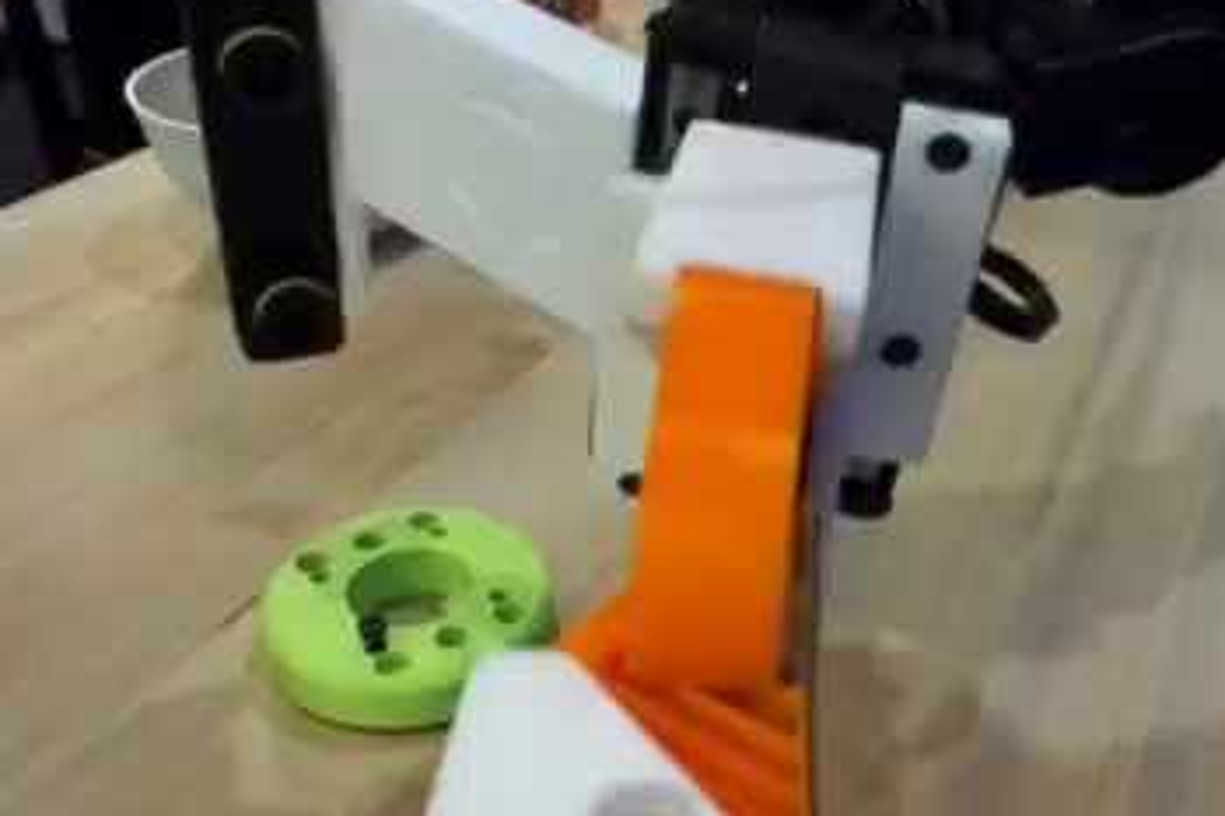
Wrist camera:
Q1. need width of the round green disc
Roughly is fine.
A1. about 87 mm

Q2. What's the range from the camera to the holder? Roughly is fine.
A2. about 376 mm

